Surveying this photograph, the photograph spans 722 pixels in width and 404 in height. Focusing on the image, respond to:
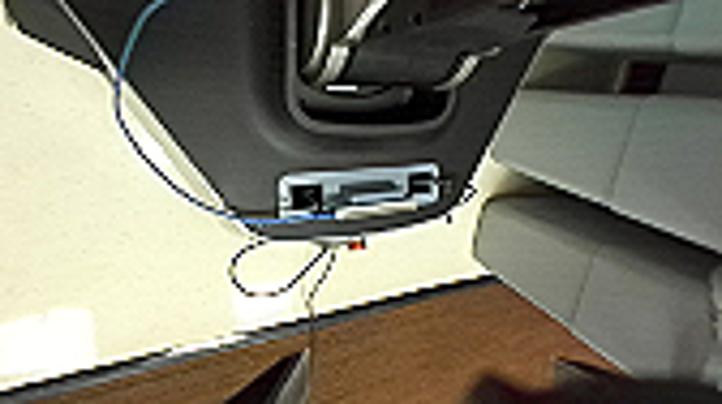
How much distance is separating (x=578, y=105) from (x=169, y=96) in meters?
0.799

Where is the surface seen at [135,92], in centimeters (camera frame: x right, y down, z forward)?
(-20.5, -10.0, 35.4)

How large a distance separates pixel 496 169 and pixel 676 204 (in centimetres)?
46.0

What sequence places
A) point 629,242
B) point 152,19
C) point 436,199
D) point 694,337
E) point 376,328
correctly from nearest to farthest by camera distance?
1. point 152,19
2. point 436,199
3. point 694,337
4. point 629,242
5. point 376,328

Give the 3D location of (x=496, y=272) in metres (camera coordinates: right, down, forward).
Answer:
(0.372, 0.195, 1.072)

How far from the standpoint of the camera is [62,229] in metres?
0.664

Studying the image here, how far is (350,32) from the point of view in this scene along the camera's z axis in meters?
0.332

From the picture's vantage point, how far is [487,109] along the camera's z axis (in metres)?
0.560

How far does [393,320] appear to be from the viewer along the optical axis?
1099 mm

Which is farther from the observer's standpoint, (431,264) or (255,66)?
(431,264)

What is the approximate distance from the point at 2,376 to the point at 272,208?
66.9cm

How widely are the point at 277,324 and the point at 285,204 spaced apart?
0.575 m

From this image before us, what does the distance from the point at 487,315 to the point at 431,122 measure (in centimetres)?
100.9

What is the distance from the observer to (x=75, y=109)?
61.4 cm

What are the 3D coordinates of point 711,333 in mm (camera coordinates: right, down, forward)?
(589, 220, 655)

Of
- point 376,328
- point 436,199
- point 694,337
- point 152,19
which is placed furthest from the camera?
point 376,328

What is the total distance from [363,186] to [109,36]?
11.44 inches

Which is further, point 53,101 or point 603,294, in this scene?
point 603,294

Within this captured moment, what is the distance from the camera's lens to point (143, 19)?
1.106 ft

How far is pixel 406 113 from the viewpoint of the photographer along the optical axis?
51.1 centimetres

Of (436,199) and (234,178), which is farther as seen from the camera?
(436,199)

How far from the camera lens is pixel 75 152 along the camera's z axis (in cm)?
63.4

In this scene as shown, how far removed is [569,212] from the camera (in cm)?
98.9
